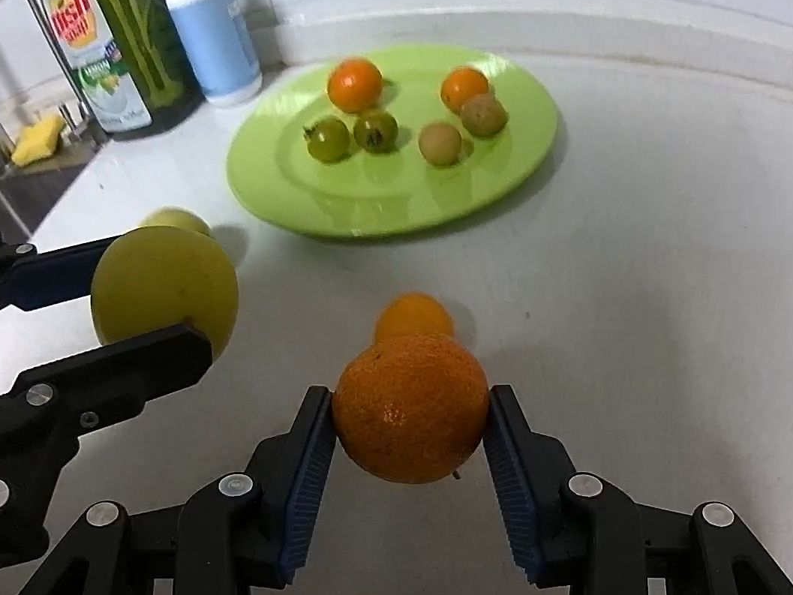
Straight-line distance, the orange located at x=412, y=401 to the green plate located at x=366, y=195 (centimetres)? Just the number.
Answer:
18.3
Find the true width of the orange located at x=412, y=401. Measure in centimetres. Just the number.
Answer:
3.7
I'd like the distance from the camera to the orange located at x=412, y=401. Measure in centimetres. Just the number.
Answer:
10.1
